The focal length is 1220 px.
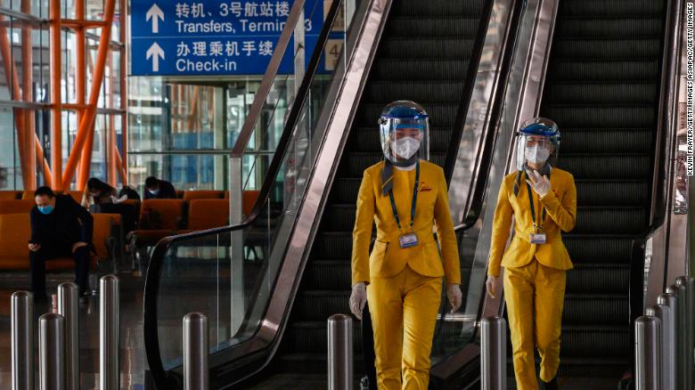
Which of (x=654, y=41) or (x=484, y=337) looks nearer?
(x=484, y=337)

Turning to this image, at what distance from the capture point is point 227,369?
314 inches

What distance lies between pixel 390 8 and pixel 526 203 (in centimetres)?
592

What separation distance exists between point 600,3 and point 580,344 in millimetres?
5126

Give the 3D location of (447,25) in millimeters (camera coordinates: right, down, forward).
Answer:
(1048, -1775, 12703)

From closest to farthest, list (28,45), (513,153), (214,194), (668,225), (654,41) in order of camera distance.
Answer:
(668,225), (513,153), (654,41), (214,194), (28,45)

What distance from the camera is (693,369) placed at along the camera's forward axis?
726cm

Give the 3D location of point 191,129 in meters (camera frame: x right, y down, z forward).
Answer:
(-3.44, -1.44, 26.75)

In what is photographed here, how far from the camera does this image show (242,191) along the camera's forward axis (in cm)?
919

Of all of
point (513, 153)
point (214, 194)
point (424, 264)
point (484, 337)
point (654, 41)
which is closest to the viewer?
point (484, 337)

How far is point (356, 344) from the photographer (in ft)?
29.2

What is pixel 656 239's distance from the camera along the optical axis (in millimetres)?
7910

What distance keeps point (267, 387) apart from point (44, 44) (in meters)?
19.8

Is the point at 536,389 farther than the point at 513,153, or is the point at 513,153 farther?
the point at 513,153

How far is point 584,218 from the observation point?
10.1 metres

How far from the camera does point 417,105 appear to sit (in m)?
6.46

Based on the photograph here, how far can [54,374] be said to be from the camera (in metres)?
4.66

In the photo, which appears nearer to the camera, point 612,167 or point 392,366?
point 392,366

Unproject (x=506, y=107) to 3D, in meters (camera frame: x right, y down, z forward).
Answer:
(1.34, -0.74, 10.21)

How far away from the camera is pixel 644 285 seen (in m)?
7.56

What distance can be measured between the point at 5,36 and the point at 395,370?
2020 centimetres

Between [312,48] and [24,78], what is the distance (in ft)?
31.3

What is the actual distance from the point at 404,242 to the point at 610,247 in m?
4.09
